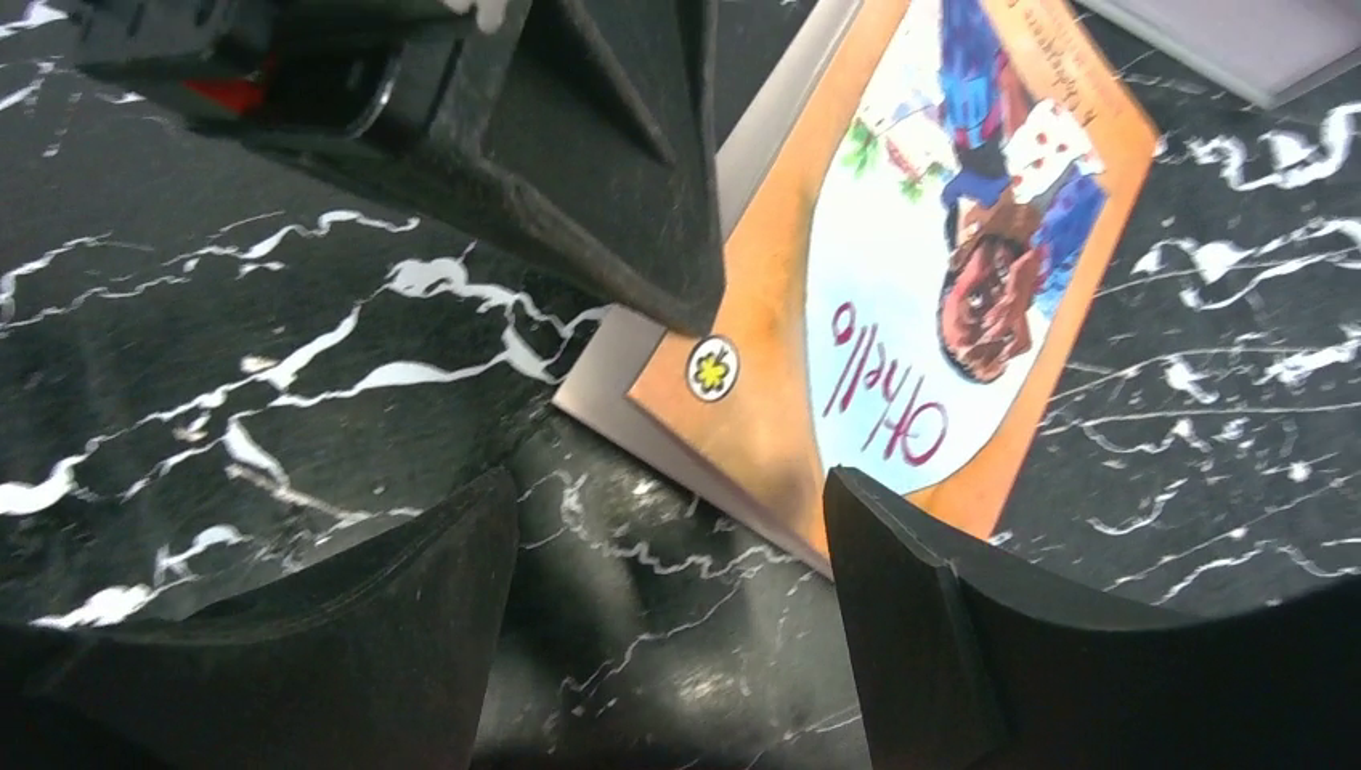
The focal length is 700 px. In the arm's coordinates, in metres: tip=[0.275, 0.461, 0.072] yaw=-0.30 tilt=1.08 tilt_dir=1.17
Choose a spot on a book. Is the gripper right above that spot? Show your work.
Book: at (923, 228)
Going straight down, the gripper lands at: (618, 488)
Error right in the image: about 0.073 m
Error up in the image: about 0.065 m
Image right, in the arm's axes = (cos(yaw), sin(yaw)) = (cos(-0.30), sin(-0.30)) = (0.955, -0.296)
Image up, in the arm's axes = (-sin(yaw), cos(yaw)) = (0.296, 0.955)
Move = error right * image right + error up * image up = 0.073 * (0.955, -0.296) + 0.065 * (0.296, 0.955) = (0.089, 0.040) m
Target = tip + move = (0.275, 0.461) + (0.089, 0.040) = (0.364, 0.501) m
Distance to move = sqrt(0.089^2 + 0.040^2) = 0.098 m
Lined up (within 0.02 m)? 0.098 >= 0.02, so no
